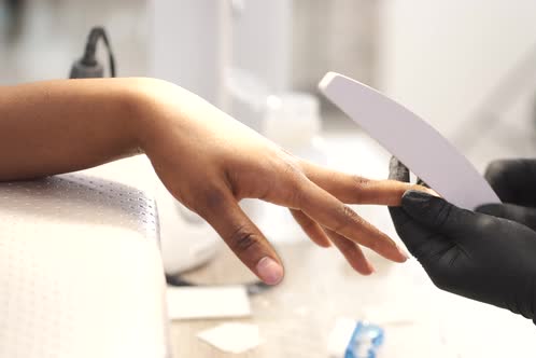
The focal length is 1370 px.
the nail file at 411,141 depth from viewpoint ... 85.0 cm.
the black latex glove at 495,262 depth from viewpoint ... 86.3 cm.
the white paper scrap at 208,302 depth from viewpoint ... 110.4 cm.
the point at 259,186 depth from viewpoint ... 82.0 cm.
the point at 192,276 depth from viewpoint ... 117.2 cm.
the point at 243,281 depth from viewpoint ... 115.7 cm.
